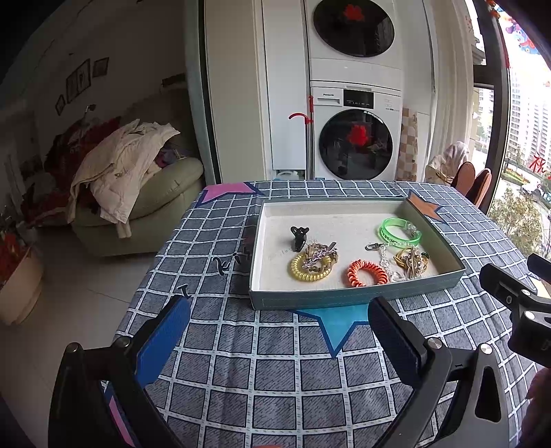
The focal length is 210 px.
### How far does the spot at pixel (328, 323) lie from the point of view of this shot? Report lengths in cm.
21.4 cm

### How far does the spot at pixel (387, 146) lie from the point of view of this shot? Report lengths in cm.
116.5 cm

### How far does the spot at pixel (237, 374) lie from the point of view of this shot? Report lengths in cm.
17.0 cm

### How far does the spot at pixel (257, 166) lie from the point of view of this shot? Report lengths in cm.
109.3 cm

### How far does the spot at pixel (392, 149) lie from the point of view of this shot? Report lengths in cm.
117.1 cm

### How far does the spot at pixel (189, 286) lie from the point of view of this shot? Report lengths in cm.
27.1 cm

